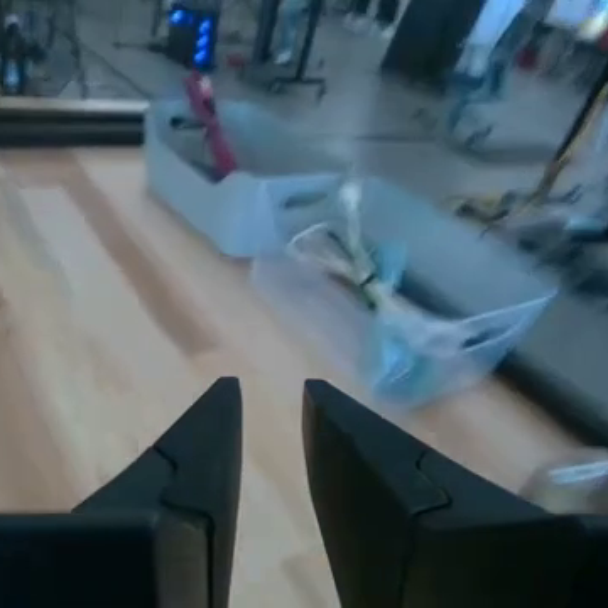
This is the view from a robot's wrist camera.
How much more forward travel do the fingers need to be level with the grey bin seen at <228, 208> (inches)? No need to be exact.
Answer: approx. 15 in
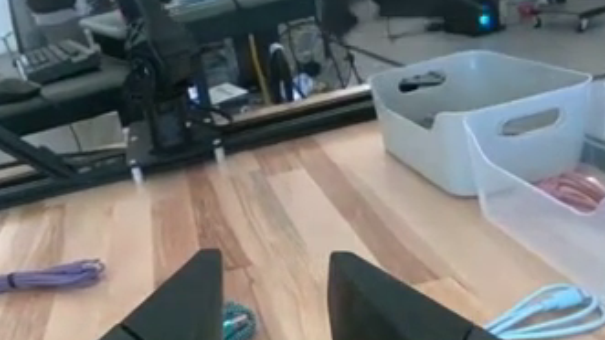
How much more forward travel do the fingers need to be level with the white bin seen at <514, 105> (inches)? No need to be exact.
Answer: approx. 15 in
